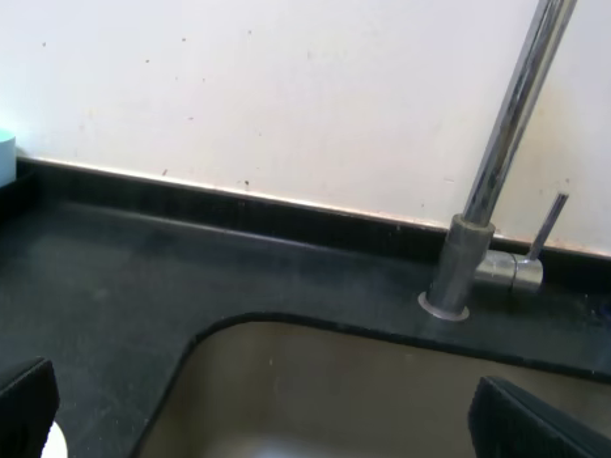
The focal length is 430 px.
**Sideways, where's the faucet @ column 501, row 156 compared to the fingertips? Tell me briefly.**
19.1 centimetres right.

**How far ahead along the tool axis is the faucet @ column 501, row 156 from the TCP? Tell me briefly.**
27.7 centimetres or so.

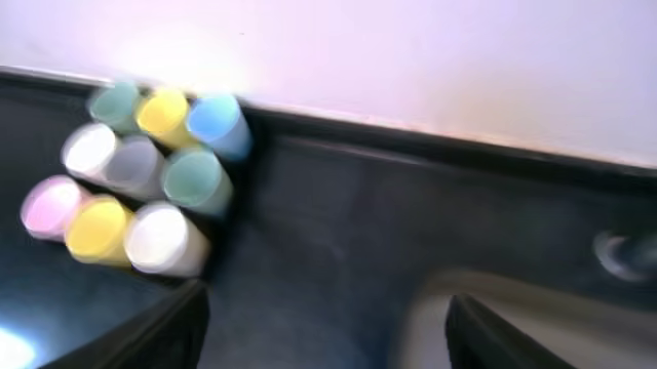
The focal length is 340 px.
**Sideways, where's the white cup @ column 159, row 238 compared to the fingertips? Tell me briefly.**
19.8 centimetres left.

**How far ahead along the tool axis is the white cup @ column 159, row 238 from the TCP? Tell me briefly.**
23.9 centimetres or so.

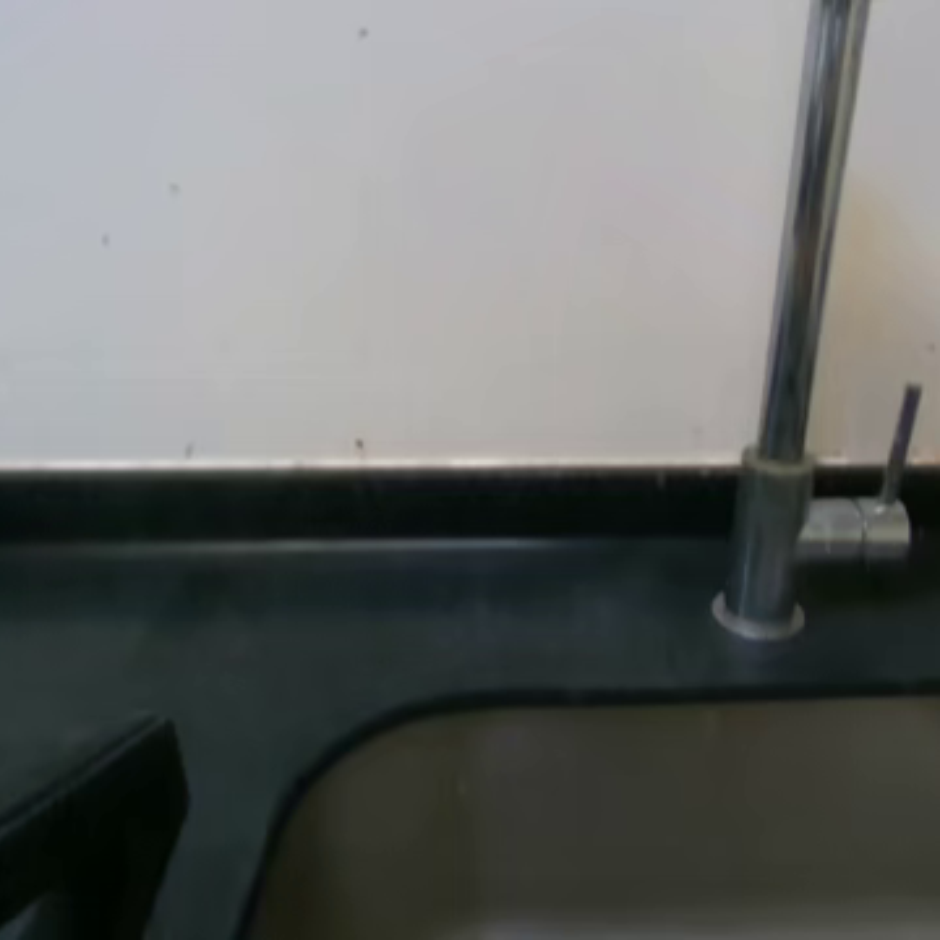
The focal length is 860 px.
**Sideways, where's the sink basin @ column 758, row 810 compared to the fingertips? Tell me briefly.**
7.4 centimetres right.

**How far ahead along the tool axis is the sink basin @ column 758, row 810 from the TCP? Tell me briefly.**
21.9 centimetres or so.

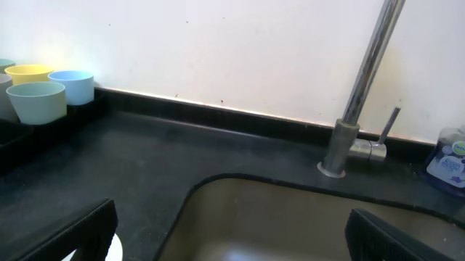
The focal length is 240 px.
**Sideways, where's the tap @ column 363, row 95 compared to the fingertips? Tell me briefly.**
19.3 centimetres right.

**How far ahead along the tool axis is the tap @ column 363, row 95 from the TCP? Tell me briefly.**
27.4 centimetres or so.

